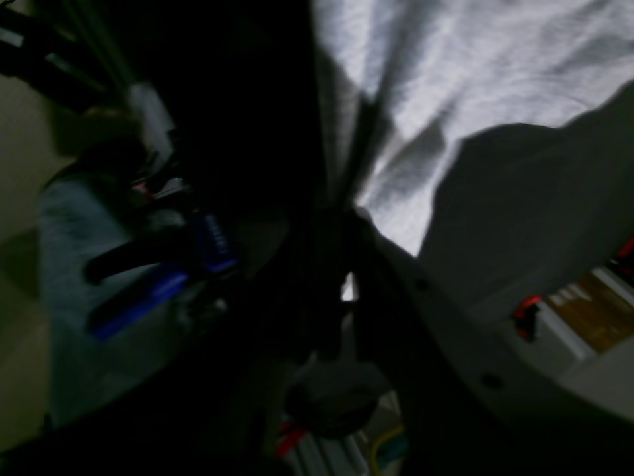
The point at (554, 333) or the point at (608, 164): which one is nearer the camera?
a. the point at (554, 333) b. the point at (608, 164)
b

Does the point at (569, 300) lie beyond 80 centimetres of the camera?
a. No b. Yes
b

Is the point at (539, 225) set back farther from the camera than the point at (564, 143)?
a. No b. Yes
b

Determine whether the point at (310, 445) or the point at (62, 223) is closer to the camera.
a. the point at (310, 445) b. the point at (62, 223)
a

